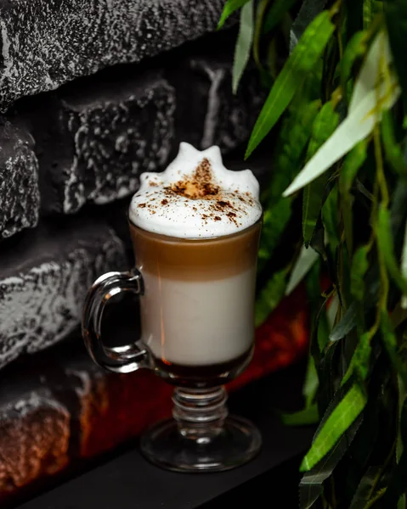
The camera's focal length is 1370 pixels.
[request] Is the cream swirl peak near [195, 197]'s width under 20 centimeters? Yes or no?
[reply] yes
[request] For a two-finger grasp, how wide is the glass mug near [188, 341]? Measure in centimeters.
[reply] I'd put it at 9.9 centimeters.
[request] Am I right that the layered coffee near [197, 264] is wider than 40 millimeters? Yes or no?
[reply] yes
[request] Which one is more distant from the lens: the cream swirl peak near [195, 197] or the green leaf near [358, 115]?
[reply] The cream swirl peak.
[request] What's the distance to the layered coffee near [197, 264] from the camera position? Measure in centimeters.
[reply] Around 79.4 centimeters.
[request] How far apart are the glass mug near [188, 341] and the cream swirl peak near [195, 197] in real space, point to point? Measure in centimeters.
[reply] About 8.6 centimeters.
